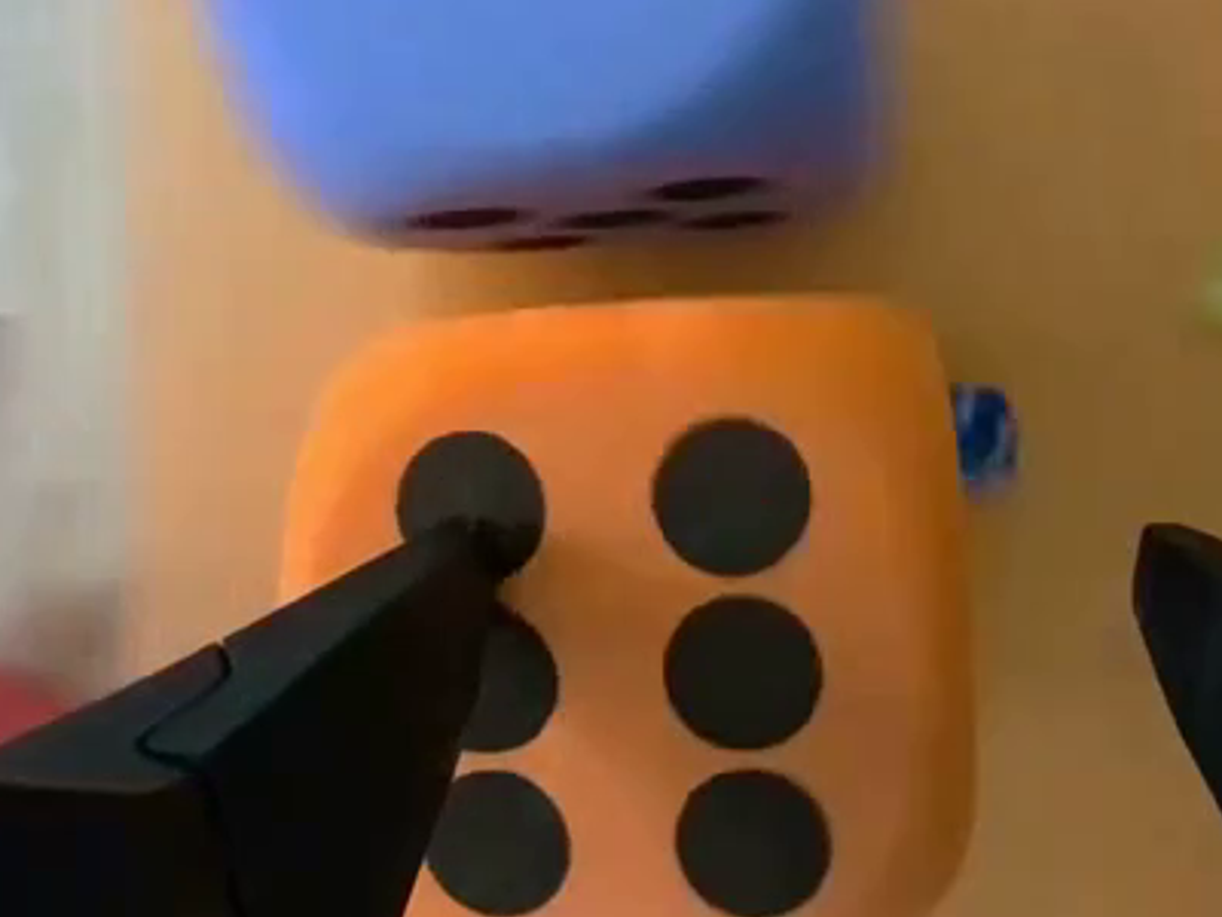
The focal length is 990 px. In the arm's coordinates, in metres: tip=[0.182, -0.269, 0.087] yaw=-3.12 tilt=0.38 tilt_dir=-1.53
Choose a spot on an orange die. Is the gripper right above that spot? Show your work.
Orange die: at (649, 643)
Going straight down, the gripper lands at: (810, 574)
Offset right in the image ≈ -0.018 m
Offset up in the image ≈ -0.007 m
Image right, in the arm's axes = (cos(yaw), sin(yaw)) = (cos(-3.12), sin(-3.12)) = (-1.000, -0.022)
Image up, in the arm's axes = (-sin(yaw), cos(yaw)) = (0.022, -1.000)
Move = offset right * image right + offset up * image up = -0.018 * (-1.000, -0.022) + (-0.007) * (0.022, -1.000) = (0.018, 0.007) m
Target = tip + move = (0.182, -0.269) + (0.018, 0.007) = (0.200, -0.262) m
Length of the move = sqrt(0.018^2 + 0.007^2) = 0.019 m
Lined up (within 0.02 m)? 0.019 < 0.02, so yes
